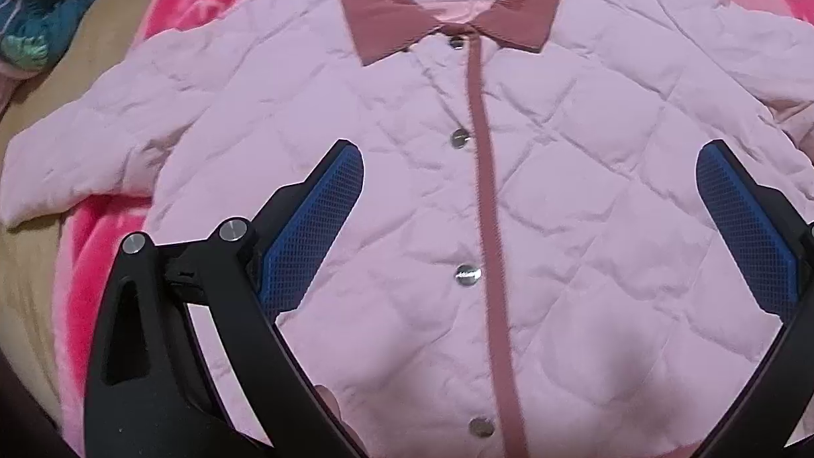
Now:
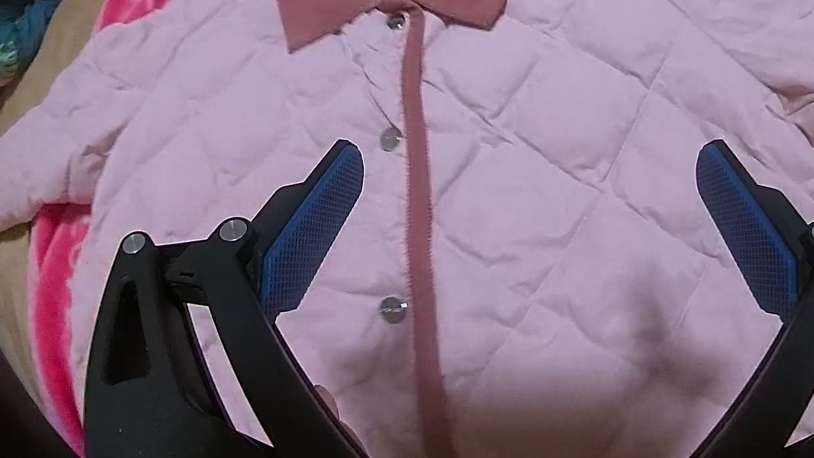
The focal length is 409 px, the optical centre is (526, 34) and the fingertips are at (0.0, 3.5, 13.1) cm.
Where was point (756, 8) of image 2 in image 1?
[752, 39]
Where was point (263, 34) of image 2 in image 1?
[334, 48]
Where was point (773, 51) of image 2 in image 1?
[765, 73]
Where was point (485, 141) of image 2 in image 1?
[537, 140]
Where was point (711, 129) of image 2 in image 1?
[714, 132]
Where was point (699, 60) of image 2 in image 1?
[706, 80]
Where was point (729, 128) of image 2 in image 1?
[729, 131]
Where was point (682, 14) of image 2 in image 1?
[692, 43]
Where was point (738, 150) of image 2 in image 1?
[737, 149]
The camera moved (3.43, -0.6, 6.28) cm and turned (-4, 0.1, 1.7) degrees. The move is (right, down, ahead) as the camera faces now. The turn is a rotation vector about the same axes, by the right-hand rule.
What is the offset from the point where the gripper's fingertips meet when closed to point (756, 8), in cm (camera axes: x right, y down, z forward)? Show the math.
Match in image 1: (752, 39)
Lens distortion: too large to triangulate
Depth by eye ≈ 27.7 cm
Right of the camera ≈ 17.5 cm
Down from the camera ≈ -2.0 cm
From the fingertips = (right, down, depth) − fingertips = (17.5, -2.0, 27.7) − (0.0, 3.5, 13.1) = (17.5, -5.5, 14.6) cm
Between the fingers? no
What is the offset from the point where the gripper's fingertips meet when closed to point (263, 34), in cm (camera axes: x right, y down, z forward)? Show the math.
Match in image 1: (334, 48)
Lens distortion: too large to triangulate
Depth by eye ≈ 26.9 cm
Right of the camera ≈ -20.3 cm
Down from the camera ≈ 0.0 cm
From the fingertips = (right, down, depth) − fingertips = (-20.3, 0.0, 26.9) − (0.0, 3.5, 13.1) = (-20.3, -3.5, 13.8) cm
Between the fingers? no
